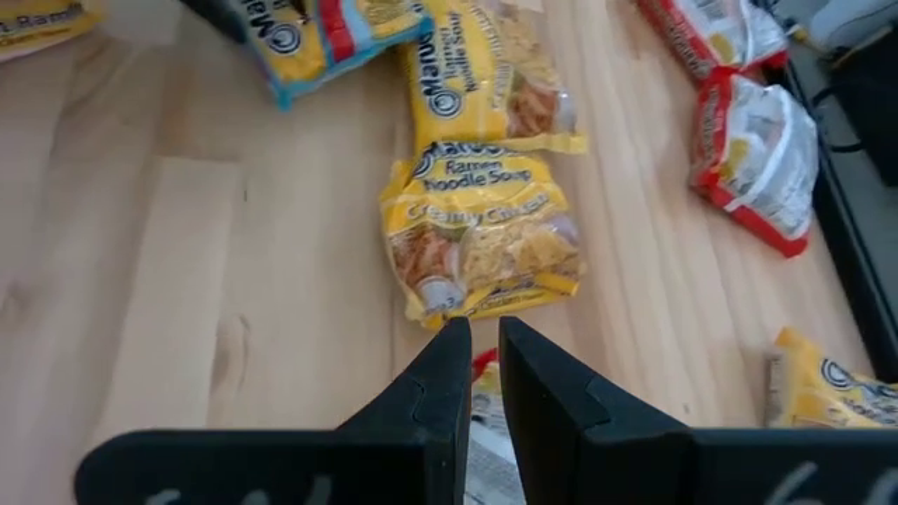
During a right-to-left gripper sweep in the camera's view, is the yellow-blue packet near column 313, row 46 reached after or before the gripper's present spot? -> After.
Pushing the yellow-blue packet near column 313, row 46 leftward: does that bring it nearer the image centre? -> No.
